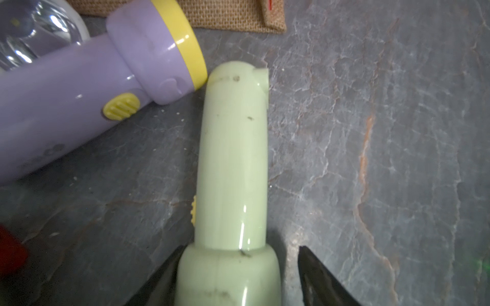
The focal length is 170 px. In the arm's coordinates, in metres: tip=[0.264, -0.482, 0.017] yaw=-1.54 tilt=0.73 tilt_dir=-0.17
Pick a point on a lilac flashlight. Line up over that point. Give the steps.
Lilac flashlight: pixel (79, 92)
Where the gripper would land: (243, 251)
Gap right in the image ~ -0.076 m
Gap up in the image ~ 0.069 m
Image right, in the arm's axes = (cos(yaw), sin(yaw)) = (cos(-1.54), sin(-1.54)) = (0.031, -1.000)
Image up, in the arm's axes = (-sin(yaw), cos(yaw)) = (1.000, 0.031)
Move = gap right * image right + gap up * image up = -0.076 * (0.031, -1.000) + 0.069 * (1.000, 0.031) = (0.067, 0.078) m
Target = tip + move = (0.264, -0.482) + (0.067, 0.078) = (0.331, -0.404) m
Distance to move = sqrt(0.067**2 + 0.078**2) = 0.103 m
Lined up to begin with (within 0.02 m)? 0.103 >= 0.02, so no
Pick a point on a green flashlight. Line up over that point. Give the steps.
Green flashlight: pixel (233, 158)
Where the gripper would land: (243, 251)
Gap right in the image ~ -0.009 m
Gap up in the image ~ 0.043 m
Image right, in the arm's axes = (cos(yaw), sin(yaw)) = (cos(-1.54), sin(-1.54)) = (0.031, -1.000)
Image up, in the arm's axes = (-sin(yaw), cos(yaw)) = (1.000, 0.031)
Move = gap right * image right + gap up * image up = -0.009 * (0.031, -1.000) + 0.043 * (1.000, 0.031) = (0.043, 0.010) m
Target = tip + move = (0.264, -0.482) + (0.043, 0.010) = (0.307, -0.472) m
Distance to move = sqrt(0.043**2 + 0.010**2) = 0.044 m
Lined up to begin with (within 0.02 m)? 0.044 >= 0.02, so no
